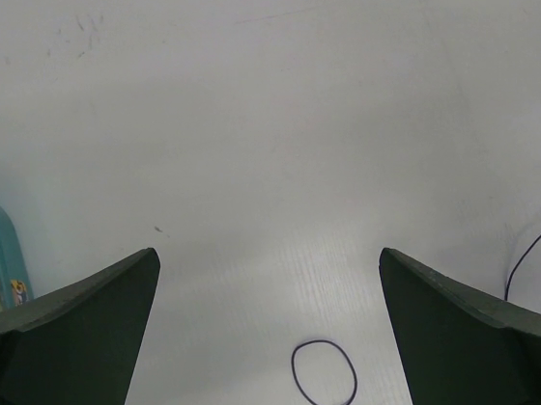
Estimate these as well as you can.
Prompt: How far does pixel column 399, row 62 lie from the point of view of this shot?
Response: ~363 millimetres

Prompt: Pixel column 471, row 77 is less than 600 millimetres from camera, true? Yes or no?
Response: yes

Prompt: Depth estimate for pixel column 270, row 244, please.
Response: ~320 millimetres

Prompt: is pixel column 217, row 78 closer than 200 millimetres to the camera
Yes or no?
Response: no

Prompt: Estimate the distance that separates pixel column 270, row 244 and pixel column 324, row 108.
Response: ~134 millimetres

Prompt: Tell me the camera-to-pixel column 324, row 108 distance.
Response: ~349 millimetres

